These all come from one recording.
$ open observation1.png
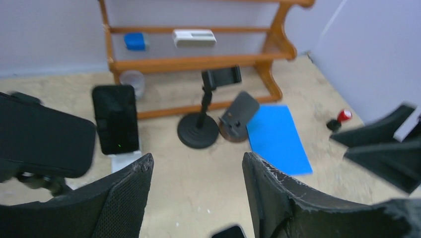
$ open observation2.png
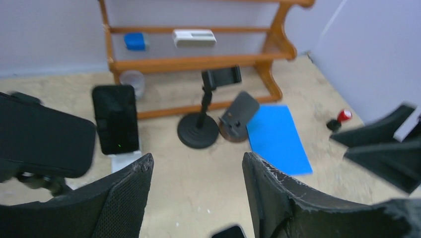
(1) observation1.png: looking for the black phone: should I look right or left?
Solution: left
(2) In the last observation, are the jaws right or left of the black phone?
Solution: right
